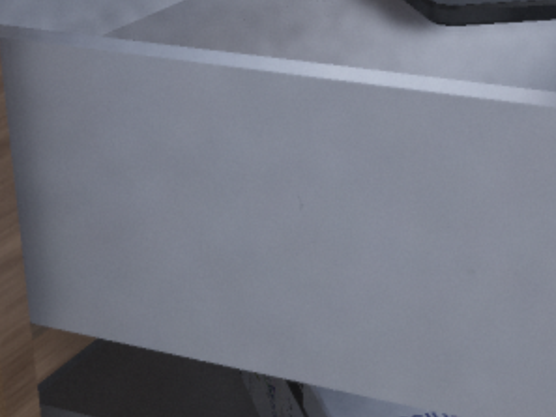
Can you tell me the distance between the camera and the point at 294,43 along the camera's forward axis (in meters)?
0.465

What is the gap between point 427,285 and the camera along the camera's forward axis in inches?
8.95

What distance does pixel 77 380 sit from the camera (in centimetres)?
42.0

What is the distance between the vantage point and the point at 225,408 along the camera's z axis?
401mm
